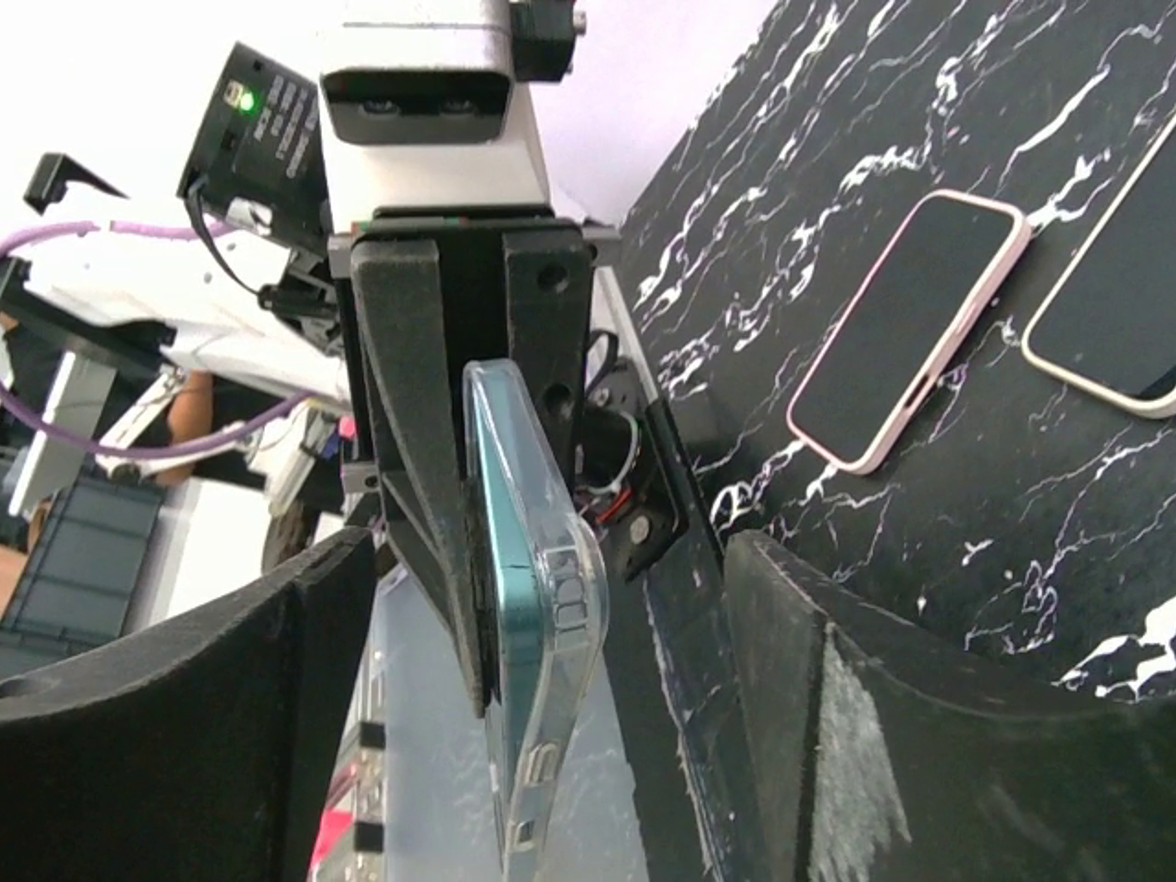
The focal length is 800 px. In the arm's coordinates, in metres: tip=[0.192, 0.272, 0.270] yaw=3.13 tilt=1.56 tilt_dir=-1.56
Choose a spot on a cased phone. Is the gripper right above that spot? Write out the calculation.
Cased phone: at (535, 644)
Going straight down, the gripper lands at: (547, 543)
Error right in the picture ≈ -0.001 m
Error up in the picture ≈ -0.021 m
Picture right, in the arm's axes = (cos(yaw), sin(yaw)) = (cos(3.13), sin(3.13)) = (-1.000, 0.012)
Picture up, in the arm's axes = (-sin(yaw), cos(yaw)) = (-0.012, -1.000)
Move = error right × picture right + error up × picture up = -0.001 × (-1.000, 0.012) + (-0.021) × (-0.012, -1.000) = (0.001, 0.021) m
Goal = tip + move = (0.192, 0.272) + (0.001, 0.021) = (0.193, 0.293) m
Distance to move = √(0.001² + 0.021²) = 0.021 m
Lined up (within 0.02 m)? 0.021 ≥ 0.02, so no
